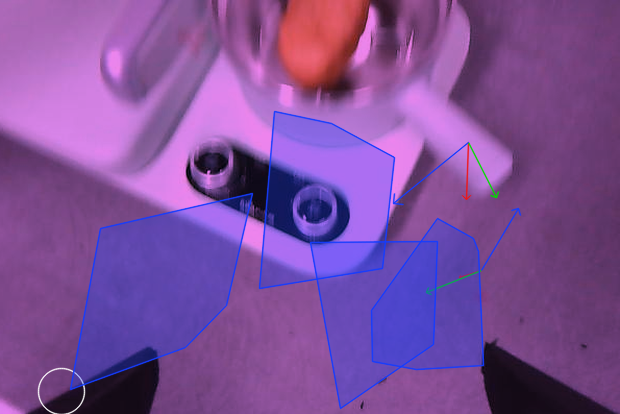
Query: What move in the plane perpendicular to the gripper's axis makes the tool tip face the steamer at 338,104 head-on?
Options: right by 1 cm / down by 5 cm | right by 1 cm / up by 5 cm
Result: right by 1 cm / up by 5 cm
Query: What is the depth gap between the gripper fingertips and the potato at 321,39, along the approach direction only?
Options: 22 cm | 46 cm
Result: 22 cm
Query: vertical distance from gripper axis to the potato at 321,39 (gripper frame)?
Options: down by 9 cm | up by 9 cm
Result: up by 9 cm
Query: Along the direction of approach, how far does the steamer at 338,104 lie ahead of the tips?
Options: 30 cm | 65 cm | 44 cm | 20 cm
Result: 20 cm
